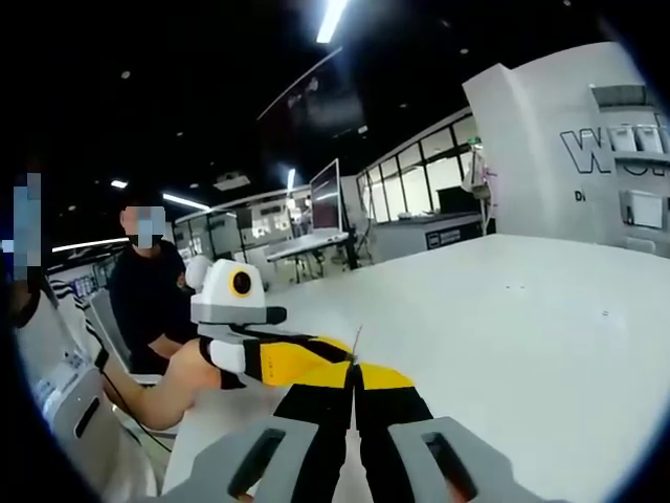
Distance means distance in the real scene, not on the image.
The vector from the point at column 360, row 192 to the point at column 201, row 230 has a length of 413.6 cm.
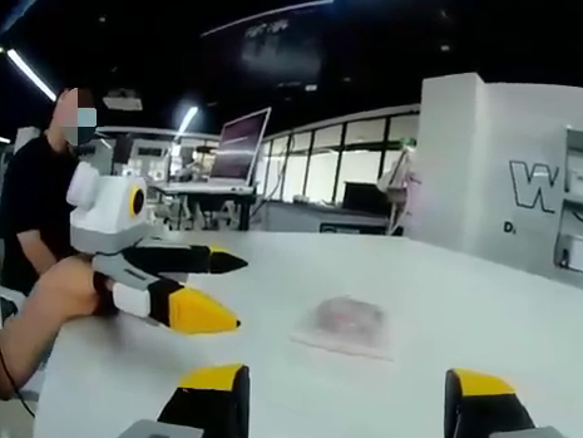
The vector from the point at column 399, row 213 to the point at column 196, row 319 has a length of 302.1 cm.
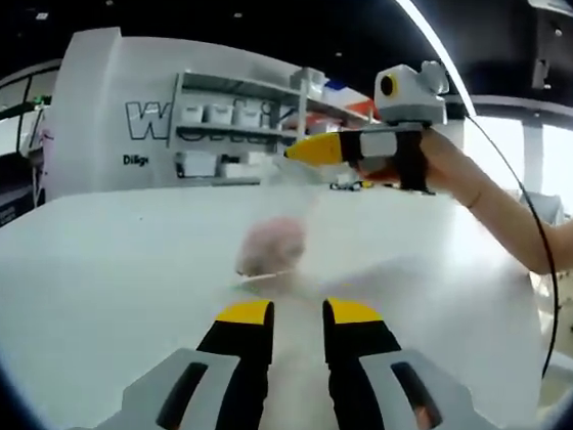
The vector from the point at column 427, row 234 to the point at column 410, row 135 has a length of 32.3 cm.
